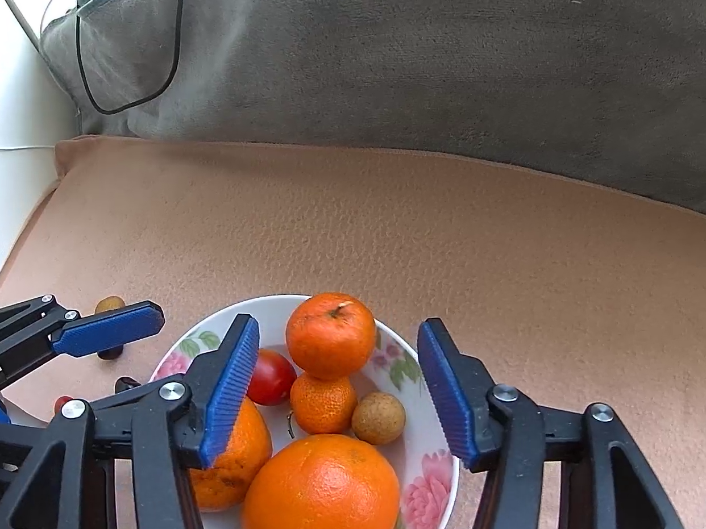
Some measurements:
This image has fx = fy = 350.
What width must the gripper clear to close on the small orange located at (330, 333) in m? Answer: 0.039 metres
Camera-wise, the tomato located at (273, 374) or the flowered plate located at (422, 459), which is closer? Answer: the flowered plate
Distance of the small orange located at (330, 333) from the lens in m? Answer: 0.142 metres
